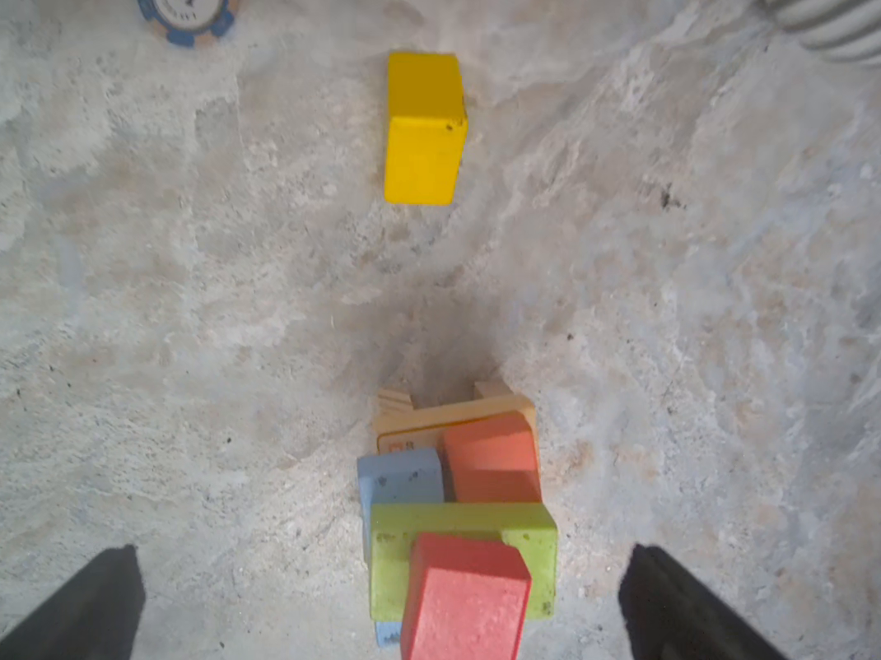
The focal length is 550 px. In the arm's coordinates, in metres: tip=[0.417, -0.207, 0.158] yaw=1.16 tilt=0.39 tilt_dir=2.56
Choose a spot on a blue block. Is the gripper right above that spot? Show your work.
Blue block: at (401, 479)
Where the gripper would land: (351, 355)
Gap right in the image: about 0.015 m
Gap up in the image: about -0.026 m
Image right, in the arm's axes = (cos(yaw), sin(yaw)) = (cos(1.16), sin(1.16)) = (0.399, 0.917)
Image up, in the arm's axes = (-sin(yaw), cos(yaw)) = (-0.917, 0.399)
Move = gap right * image right + gap up * image up = 0.015 * (0.399, 0.917) + (-0.026) * (-0.917, 0.399) = (0.030, 0.003) m
New position = tip + move = (0.417, -0.207) + (0.030, 0.003) = (0.447, -0.204) m
Length of the move = sqrt(0.030^2 + 0.003^2) = 0.030 m
Lined up (within 0.02 m)? 0.030 >= 0.02, so no
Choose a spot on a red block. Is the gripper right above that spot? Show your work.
Red block: at (494, 465)
Where the gripper would land: (351, 355)
Gap right in the image: about 0.047 m
Gap up in the image: about -0.022 m
Image right, in the arm's axes = (cos(yaw), sin(yaw)) = (cos(1.16), sin(1.16)) = (0.399, 0.917)
Image up, in the arm's axes = (-sin(yaw), cos(yaw)) = (-0.917, 0.399)
Move = gap right * image right + gap up * image up = 0.047 * (0.399, 0.917) + (-0.022) * (-0.917, 0.399) = (0.039, 0.034) m
New position = tip + move = (0.417, -0.207) + (0.039, 0.034) = (0.456, -0.173) m
Length of the move = sqrt(0.039^2 + 0.034^2) = 0.052 m
Lined up (within 0.02 m)? 0.052 >= 0.02, so no
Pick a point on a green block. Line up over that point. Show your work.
Green block: at (516, 523)
Where the gripper would land: (351, 355)
Gap right in the image: about 0.051 m
Gap up in the image: about -0.036 m
Image right, in the arm's axes = (cos(yaw), sin(yaw)) = (cos(1.16), sin(1.16)) = (0.399, 0.917)
Image up, in the arm's axes = (-sin(yaw), cos(yaw)) = (-0.917, 0.399)
Move = gap right * image right + gap up * image up = 0.051 * (0.399, 0.917) + (-0.036) * (-0.917, 0.399) = (0.053, 0.032) m
New position = tip + move = (0.417, -0.207) + (0.053, 0.032) = (0.470, -0.175) m
Length of the move = sqrt(0.053^2 + 0.032^2) = 0.062 m
Lined up to begin with (within 0.02 m)? 0.062 >= 0.02, so no
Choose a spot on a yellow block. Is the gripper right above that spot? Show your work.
Yellow block: at (428, 126)
Where the gripper would land: (351, 355)
Gap right in the image: about 0.028 m
Gap up in the image: about 0.089 m
Image right, in the arm's axes = (cos(yaw), sin(yaw)) = (cos(1.16), sin(1.16)) = (0.399, 0.917)
Image up, in the arm's axes = (-sin(yaw), cos(yaw)) = (-0.917, 0.399)
Move = gap right * image right + gap up * image up = 0.028 * (0.399, 0.917) + 0.089 * (-0.917, 0.399) = (-0.070, 0.061) m
New position = tip + move = (0.417, -0.207) + (-0.070, 0.061) = (0.347, -0.146) m
Length of the move = sqrt((-0.070)^2 + 0.061^2) = 0.093 m
Lined up (within 0.02 m)? 0.093 >= 0.02, so no
